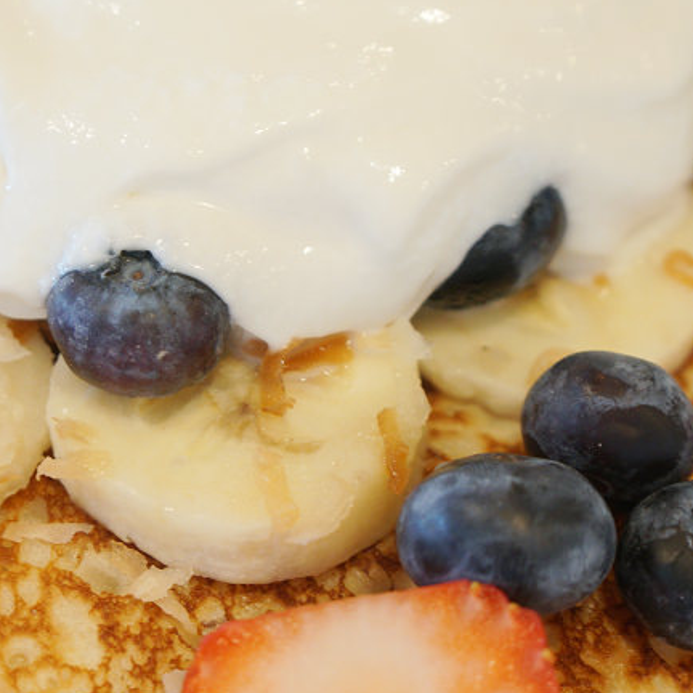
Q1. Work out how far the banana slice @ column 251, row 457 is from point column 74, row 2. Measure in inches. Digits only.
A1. 1.5

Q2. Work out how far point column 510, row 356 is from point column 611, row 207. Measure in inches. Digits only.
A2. 0.6

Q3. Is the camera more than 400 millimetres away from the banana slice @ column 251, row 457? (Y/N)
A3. N

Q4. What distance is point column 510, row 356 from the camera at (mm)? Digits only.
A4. 171

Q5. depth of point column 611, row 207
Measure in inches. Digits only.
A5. 6.7

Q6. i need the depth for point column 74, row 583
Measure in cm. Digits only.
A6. 16.0

